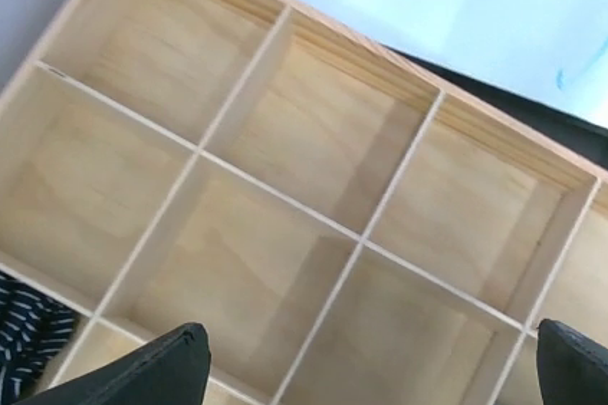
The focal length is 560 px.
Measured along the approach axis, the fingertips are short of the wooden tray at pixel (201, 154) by 17.8 cm.
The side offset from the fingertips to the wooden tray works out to 9.9 cm to the left.
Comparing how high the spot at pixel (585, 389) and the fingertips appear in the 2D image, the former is lower.
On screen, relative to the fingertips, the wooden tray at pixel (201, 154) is higher.
